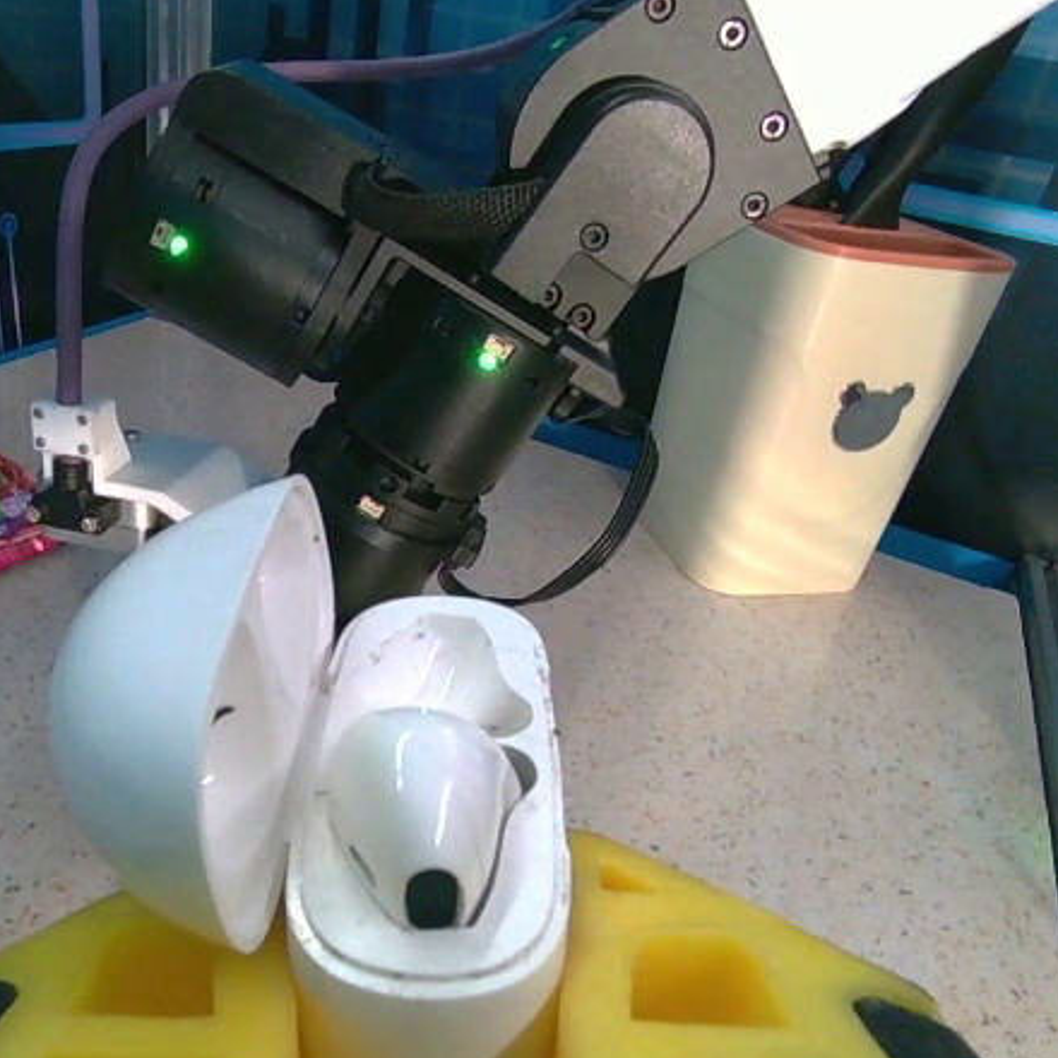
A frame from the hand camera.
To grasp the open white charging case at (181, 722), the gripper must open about 1.6 inches.
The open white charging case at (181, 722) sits 2.2 inches from the camera.
